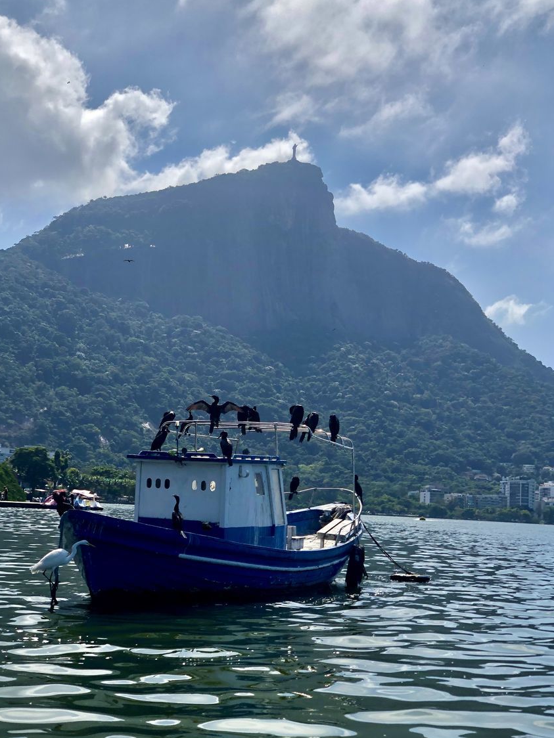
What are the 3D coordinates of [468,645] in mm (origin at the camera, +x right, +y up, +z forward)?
(3709, -5369, 15946)

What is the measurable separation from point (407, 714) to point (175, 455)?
12468 mm

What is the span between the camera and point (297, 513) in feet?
112

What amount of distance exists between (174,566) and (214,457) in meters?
3.62

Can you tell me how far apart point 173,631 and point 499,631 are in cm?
722

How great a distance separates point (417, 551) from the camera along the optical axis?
46756 mm

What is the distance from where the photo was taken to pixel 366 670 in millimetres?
12997

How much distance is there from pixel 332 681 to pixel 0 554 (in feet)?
70.4

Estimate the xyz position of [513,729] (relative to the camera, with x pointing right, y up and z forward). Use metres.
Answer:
(2.83, -4.31, 9.83)

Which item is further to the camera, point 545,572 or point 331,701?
point 545,572

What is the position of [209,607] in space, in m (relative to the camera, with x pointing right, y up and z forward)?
(-1.59, -5.68, 19.45)

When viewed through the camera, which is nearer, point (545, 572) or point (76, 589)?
point (76, 589)

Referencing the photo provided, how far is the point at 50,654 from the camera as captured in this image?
42.2ft

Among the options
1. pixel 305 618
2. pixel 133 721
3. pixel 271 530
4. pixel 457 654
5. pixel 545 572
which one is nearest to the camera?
pixel 133 721

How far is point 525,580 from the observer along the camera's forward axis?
31.9 metres

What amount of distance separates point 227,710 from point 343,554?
17.1 meters

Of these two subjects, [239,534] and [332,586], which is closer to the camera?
[239,534]

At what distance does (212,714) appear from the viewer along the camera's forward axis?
31.9 feet

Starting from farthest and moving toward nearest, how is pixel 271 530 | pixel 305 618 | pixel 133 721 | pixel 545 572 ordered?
1. pixel 545 572
2. pixel 271 530
3. pixel 305 618
4. pixel 133 721

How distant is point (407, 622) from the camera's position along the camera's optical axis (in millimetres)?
18653

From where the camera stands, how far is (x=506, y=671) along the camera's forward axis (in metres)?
13.5

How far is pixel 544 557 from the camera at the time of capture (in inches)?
1992

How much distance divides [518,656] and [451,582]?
1445 centimetres
